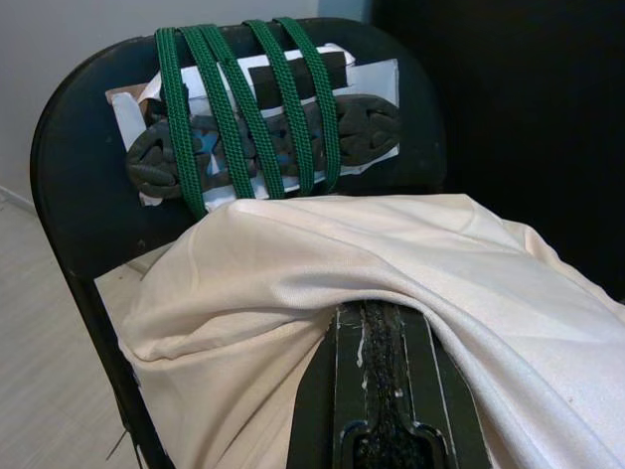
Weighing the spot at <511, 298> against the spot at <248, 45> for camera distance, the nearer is the spot at <511, 298>.
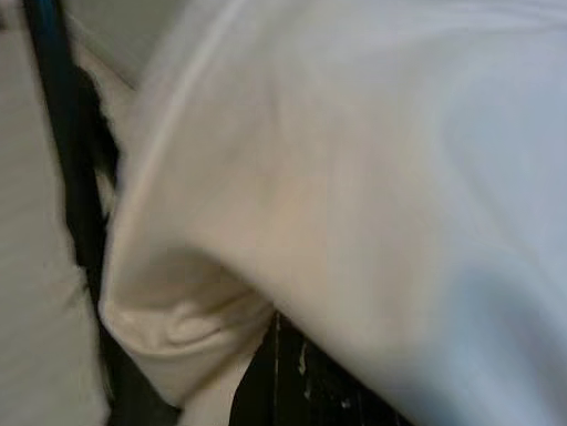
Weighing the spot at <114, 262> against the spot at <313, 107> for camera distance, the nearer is the spot at <313, 107>.
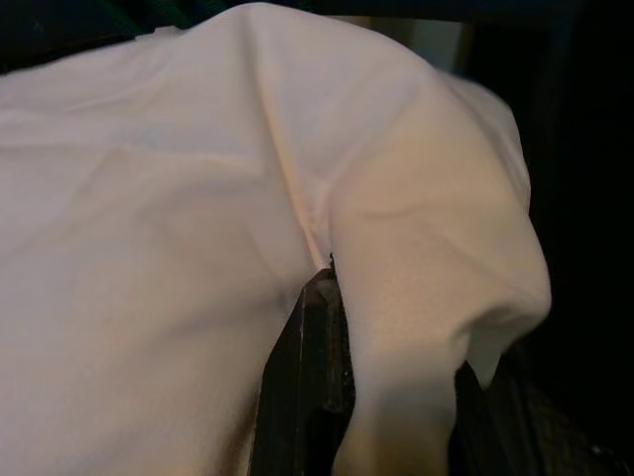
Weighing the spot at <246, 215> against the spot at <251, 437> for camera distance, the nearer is the spot at <251, 437>.
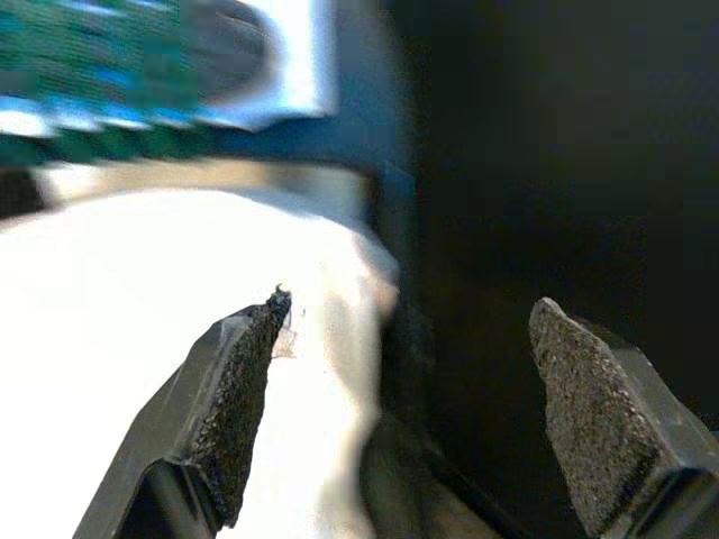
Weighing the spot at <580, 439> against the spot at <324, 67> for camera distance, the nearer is the spot at <580, 439>.
